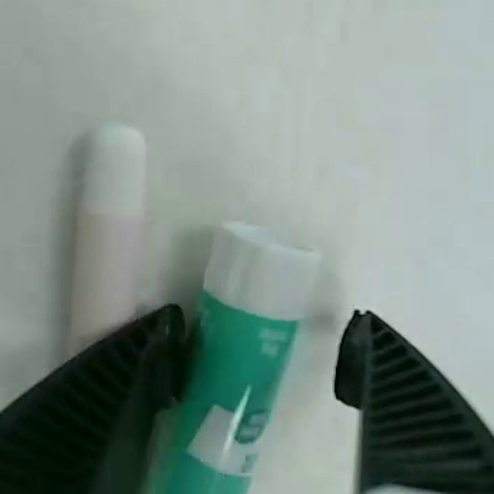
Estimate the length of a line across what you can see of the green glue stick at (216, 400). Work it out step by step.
True size: about 2.0 cm
Opposite edges: (183, 391), (271, 417)
Size in pixels = sqrt((271 - 183)^2 + (417 - 391)^2) = 92 px
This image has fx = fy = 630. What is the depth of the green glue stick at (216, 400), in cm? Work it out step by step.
Depth = focal length * true size / size in pixels = 630 * 2.0 / 92 = 13.7 cm
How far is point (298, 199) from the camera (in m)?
0.147
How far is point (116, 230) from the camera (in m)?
0.133
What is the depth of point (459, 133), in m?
0.149
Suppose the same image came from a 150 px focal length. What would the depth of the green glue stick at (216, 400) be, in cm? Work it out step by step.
Depth = focal length * true size / size in pixels = 150 * 2.0 / 92 = 3.3 cm
